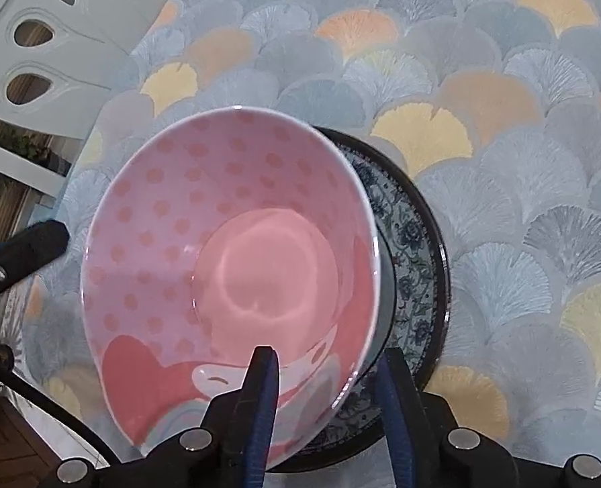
**Relative to the spot at <388, 233>, how far back does the spot at <157, 52> sit? In meters, please.**
The depth of the spot at <157, 52> exceeds that of the spot at <388, 233> by 0.107 metres.

**How far back from the lens is the spot at <22, 105>? In meters, please.**
From the viewpoint of this photo, the spot at <22, 105> is 0.352 metres away.

**Give the depth of the spot at <526, 293> relative to the camera. In meters, please.**
The spot at <526, 293> has a depth from the camera of 0.181 metres.

**Where along the depth axis is the spot at <288, 171>, counting from the camera? In meters, please.**
The distance between the lens and the spot at <288, 171> is 0.177 metres.

**How far does the camera sit from the spot at <407, 355>? In meters, please.**
From the lens, the spot at <407, 355> is about 0.174 metres away.

**Tell me if the spot at <49, 248> is beyond 0.06 metres from the camera. Write 1 for yes and 0 for no.**
1

